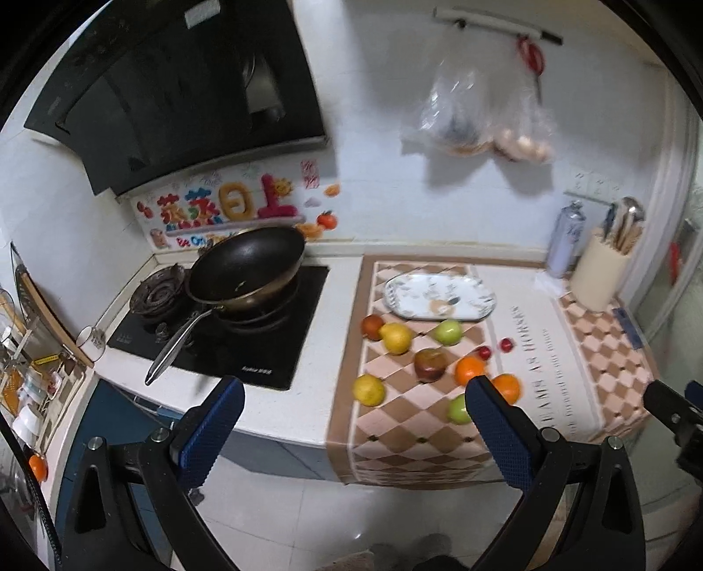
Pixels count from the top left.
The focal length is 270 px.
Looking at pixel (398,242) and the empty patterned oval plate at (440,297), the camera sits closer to the empty patterned oval plate at (440,297).
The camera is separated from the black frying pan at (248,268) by 665 mm.
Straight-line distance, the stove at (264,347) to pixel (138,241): 776 mm.
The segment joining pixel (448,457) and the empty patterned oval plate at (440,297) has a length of 368 mm.
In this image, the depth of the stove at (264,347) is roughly 553 mm.
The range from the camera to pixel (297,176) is 640 mm.
